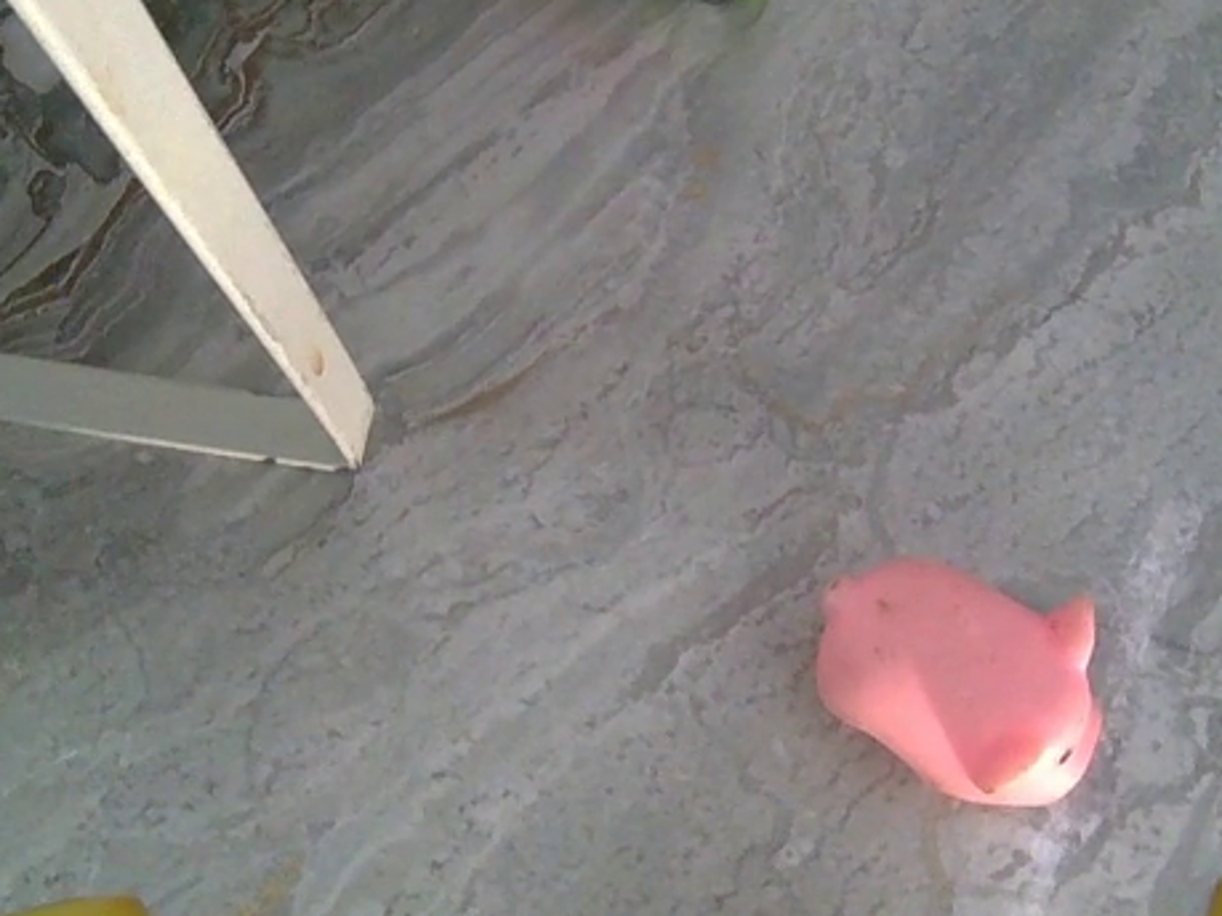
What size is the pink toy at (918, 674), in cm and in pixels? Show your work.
Real size ≈ 4.4 cm
Endpoints: (820, 652), (1100, 715)
Apparent size = √((1100 - 820)² + (715 - 652)²) = 287 px
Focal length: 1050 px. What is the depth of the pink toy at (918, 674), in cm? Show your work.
Depth = focal length · real size / apparent size = 1050 · 4.4 / 287 = 16.1 cm
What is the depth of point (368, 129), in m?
0.199
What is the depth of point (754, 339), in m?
0.192
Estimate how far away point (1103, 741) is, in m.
0.176
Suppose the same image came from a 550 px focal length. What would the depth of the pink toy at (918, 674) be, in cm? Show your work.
Depth = focal length · real size / apparent size = 550 · 4.4 / 287 = 8.4 cm
